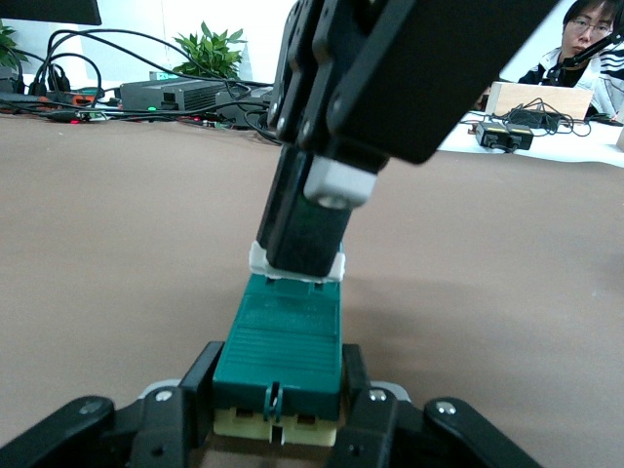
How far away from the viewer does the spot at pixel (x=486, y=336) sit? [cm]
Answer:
about 19.9 cm
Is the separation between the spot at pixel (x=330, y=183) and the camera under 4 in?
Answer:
no
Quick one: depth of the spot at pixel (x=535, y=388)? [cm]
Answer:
about 16.9 cm
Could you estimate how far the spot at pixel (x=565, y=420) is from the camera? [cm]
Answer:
about 15.4 cm
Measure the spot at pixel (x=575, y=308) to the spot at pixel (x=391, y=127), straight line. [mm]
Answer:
about 196 mm
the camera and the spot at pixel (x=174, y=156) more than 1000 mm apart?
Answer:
no
